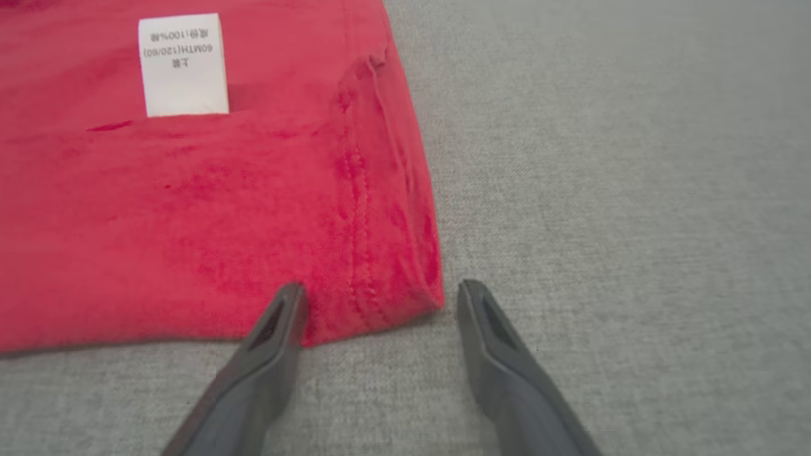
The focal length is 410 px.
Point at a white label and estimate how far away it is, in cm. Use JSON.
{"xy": [181, 47], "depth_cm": 13.2}
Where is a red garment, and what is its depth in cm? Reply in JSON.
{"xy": [62, 222], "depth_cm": 11.7}
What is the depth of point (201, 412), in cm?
6.9
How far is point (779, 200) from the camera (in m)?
0.118
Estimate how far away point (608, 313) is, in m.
0.100
